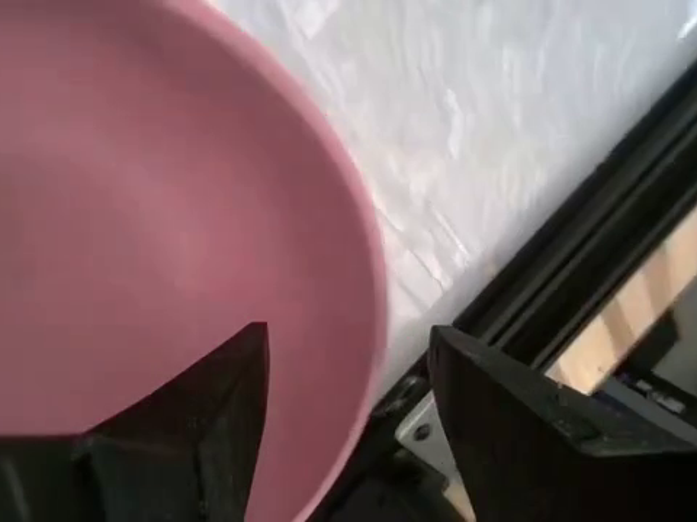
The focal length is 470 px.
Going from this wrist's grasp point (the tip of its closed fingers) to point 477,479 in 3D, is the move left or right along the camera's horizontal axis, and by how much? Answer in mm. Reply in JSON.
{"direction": "right", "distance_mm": 23}

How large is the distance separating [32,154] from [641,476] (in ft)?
0.487

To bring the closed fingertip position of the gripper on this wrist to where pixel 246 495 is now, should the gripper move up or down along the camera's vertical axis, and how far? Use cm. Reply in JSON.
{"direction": "down", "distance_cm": 2.4}

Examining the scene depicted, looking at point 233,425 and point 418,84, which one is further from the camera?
point 418,84

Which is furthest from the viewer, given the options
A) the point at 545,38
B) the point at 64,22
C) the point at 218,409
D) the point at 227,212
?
the point at 545,38

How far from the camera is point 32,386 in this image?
14.5 centimetres

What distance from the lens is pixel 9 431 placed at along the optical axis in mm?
145

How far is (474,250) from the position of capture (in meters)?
0.239

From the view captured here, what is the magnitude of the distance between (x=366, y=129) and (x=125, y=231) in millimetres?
95

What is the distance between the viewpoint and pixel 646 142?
268 mm

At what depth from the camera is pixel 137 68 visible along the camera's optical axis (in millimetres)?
129

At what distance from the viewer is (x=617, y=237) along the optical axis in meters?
0.279

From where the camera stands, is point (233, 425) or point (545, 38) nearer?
point (233, 425)

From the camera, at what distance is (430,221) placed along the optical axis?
0.707 ft

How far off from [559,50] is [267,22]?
5.56 inches

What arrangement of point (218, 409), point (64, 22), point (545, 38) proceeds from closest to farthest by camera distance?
point (218, 409) < point (64, 22) < point (545, 38)

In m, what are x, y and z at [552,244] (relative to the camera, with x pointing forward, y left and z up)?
(0.258, -0.107, 0.009)

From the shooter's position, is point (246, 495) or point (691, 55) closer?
point (246, 495)

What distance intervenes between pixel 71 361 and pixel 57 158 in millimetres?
68

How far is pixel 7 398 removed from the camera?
0.142 metres

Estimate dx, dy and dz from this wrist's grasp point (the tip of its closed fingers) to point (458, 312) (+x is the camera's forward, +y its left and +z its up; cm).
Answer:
(14.1, -5.7, -0.8)

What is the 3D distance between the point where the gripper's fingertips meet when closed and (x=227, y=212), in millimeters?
71

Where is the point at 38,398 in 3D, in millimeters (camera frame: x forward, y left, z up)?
(147, 104, -46)

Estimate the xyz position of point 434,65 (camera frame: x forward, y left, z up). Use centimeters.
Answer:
(18.6, -3.3, 7.6)

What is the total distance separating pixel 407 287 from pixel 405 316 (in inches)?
0.64

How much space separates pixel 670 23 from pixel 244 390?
0.953 ft

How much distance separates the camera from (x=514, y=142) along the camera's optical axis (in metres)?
0.224
